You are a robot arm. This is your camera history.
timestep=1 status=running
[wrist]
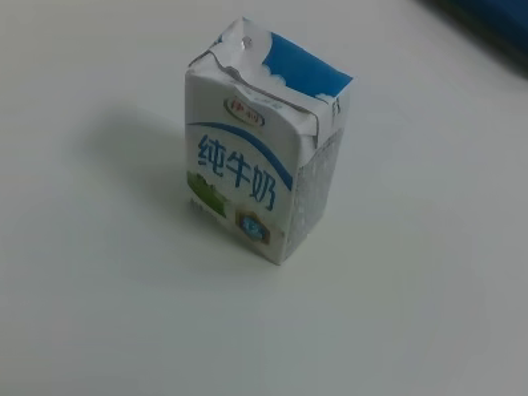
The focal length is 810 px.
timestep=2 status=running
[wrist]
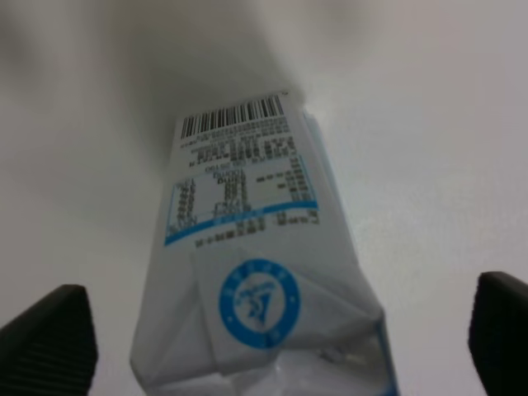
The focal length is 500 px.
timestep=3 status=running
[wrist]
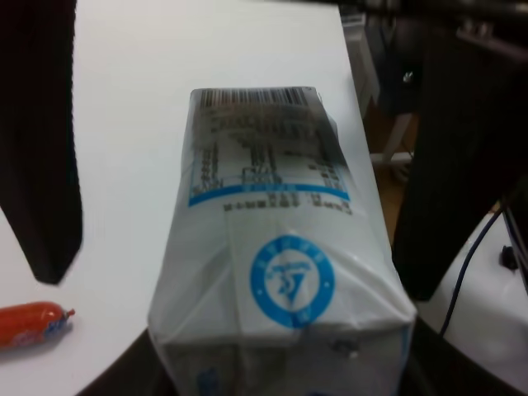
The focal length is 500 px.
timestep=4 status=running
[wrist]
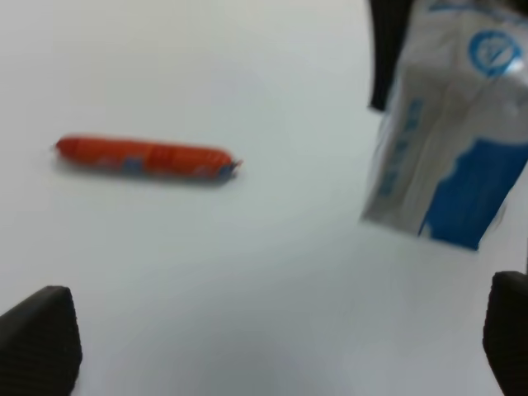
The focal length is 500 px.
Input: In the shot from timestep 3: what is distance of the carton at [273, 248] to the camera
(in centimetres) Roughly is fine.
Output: 8 cm.
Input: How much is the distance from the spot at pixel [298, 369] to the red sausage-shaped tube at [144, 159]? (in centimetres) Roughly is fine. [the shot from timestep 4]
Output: 22 cm.
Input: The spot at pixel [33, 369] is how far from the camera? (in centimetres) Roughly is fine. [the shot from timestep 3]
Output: 35 cm.
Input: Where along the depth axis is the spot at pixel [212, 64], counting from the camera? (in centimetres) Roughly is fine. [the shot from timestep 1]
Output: 35 cm.
